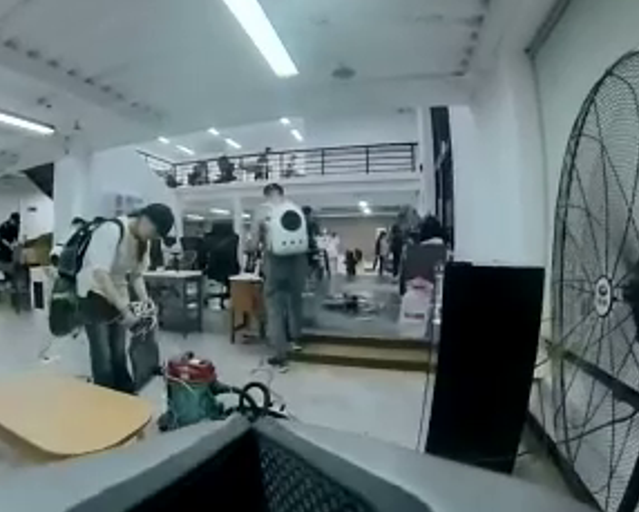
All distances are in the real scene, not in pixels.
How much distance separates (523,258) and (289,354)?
7.208 feet

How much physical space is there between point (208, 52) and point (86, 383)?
286.5 cm

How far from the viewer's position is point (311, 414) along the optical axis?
2203 mm

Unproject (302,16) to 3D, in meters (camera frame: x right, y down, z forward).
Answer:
(-0.072, -1.868, 2.323)

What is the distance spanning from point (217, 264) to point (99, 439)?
3661 millimetres

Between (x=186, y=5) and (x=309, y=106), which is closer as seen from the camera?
(x=186, y=5)

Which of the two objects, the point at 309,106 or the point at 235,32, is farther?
the point at 309,106

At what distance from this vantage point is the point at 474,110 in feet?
10.76

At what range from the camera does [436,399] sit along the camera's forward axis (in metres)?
1.38

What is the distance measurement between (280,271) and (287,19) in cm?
207.9

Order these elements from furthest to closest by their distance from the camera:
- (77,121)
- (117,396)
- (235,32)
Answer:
(77,121), (235,32), (117,396)

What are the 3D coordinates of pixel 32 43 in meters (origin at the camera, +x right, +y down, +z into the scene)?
(-2.375, -1.864, 1.945)

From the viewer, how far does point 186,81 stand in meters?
3.19

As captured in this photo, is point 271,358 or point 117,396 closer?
point 117,396

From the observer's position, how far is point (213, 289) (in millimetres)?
4801

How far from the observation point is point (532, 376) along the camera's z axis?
4.231ft

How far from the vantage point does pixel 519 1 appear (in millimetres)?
1706

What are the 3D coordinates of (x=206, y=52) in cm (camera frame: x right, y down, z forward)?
(-97.8, -188.1, 269.1)

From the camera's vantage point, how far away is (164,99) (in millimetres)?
3553

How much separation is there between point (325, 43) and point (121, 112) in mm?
2515

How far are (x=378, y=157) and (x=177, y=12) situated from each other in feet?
12.92

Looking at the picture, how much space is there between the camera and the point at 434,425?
1.39 m

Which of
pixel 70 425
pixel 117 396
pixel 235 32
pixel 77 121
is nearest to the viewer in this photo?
pixel 70 425
